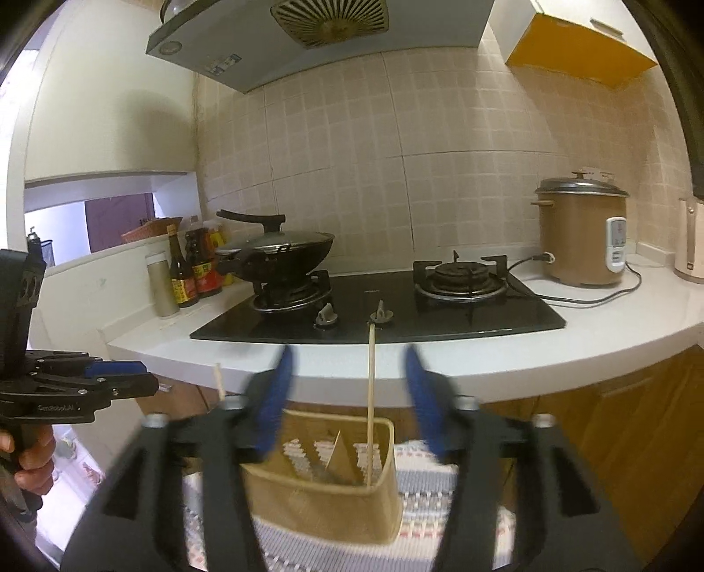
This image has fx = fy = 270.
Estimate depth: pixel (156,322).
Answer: About 65.2 centimeters.
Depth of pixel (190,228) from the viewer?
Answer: About 82.8 centimeters.
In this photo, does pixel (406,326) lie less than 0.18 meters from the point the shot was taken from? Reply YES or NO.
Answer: NO.
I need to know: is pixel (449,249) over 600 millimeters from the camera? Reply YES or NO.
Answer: YES.
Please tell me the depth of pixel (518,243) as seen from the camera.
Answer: About 75.8 centimeters.
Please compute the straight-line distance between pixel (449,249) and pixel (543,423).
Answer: About 82.0 centimeters.
